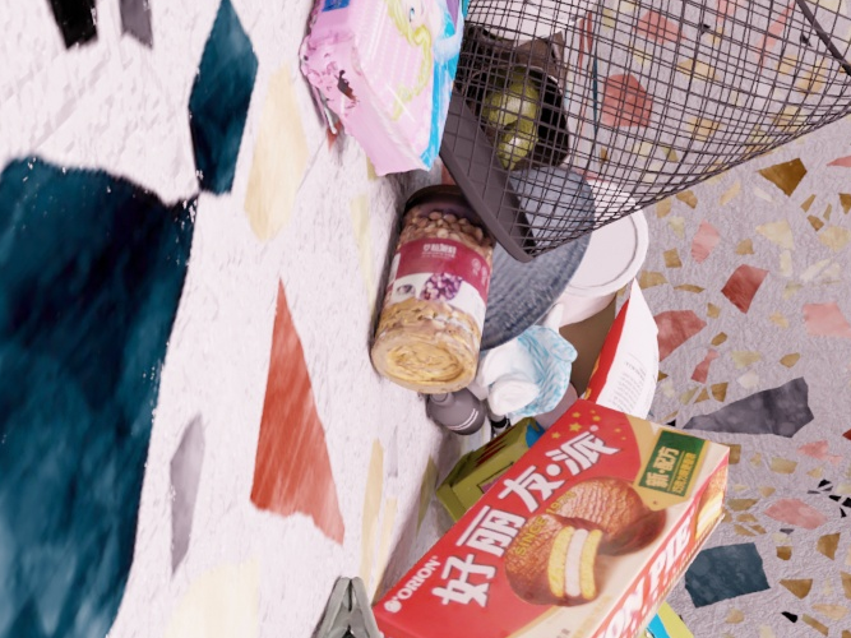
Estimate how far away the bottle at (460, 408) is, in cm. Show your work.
Endpoints: (425, 411), (488, 412)
Actual span ≈ 4.2 cm
Span in the image = √((488 − 425)² + (412 − 411)²) = 63 px
Focal length ≈ 1170 px
Distance from the camera = focal length × actual span / span in the image = 1170 × 4.2 / 63 = 78.0 cm
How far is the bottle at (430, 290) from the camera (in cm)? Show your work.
Endpoints: (452, 186), (418, 392)
Actual span ≈ 11.5 cm
Span in the image = √((452 − 418)² + (392 − 186)²) = 209 px
Distance from the camera = focal length × actual span / span in the image = 1170 × 11.5 / 209 = 64.4 cm
